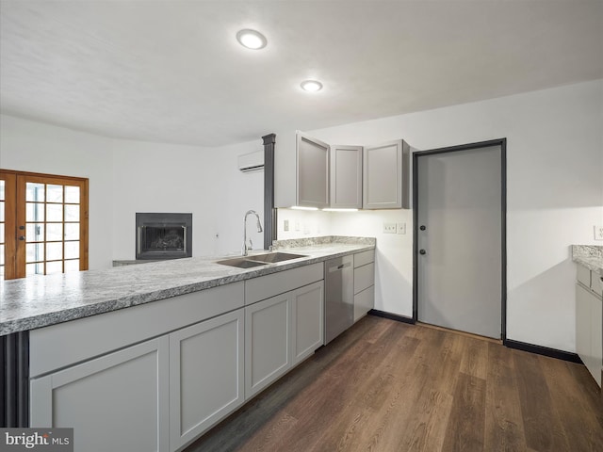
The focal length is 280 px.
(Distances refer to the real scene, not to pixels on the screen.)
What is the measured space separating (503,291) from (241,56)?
3.07 m

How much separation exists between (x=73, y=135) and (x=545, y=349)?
591cm

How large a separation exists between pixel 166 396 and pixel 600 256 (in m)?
3.22

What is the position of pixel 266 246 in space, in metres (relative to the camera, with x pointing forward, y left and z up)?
(3.29, 0.42, -0.24)

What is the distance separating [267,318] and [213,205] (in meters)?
3.29

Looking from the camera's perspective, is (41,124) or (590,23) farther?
(41,124)

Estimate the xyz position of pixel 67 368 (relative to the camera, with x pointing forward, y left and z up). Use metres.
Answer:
(0.98, 0.82, -0.50)

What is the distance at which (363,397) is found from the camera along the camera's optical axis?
1905mm

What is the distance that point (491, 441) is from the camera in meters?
1.53

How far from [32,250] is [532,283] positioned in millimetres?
5598

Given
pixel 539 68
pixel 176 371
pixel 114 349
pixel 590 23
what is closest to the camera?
pixel 114 349

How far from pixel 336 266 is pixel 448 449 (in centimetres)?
147

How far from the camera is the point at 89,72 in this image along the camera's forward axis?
227cm

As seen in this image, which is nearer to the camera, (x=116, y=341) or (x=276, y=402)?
(x=116, y=341)

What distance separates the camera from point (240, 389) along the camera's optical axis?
1620 mm

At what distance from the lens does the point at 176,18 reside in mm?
1654

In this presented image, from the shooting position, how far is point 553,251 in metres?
2.45

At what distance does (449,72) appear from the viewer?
2232mm

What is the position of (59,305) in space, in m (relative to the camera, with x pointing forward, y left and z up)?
(1.00, 0.86, -0.28)

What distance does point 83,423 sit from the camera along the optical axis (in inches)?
40.6

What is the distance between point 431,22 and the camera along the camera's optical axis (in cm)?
167

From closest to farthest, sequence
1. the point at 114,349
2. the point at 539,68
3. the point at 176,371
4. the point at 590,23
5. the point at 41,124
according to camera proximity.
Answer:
1. the point at 114,349
2. the point at 176,371
3. the point at 590,23
4. the point at 539,68
5. the point at 41,124

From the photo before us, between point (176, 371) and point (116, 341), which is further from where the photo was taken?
point (176, 371)
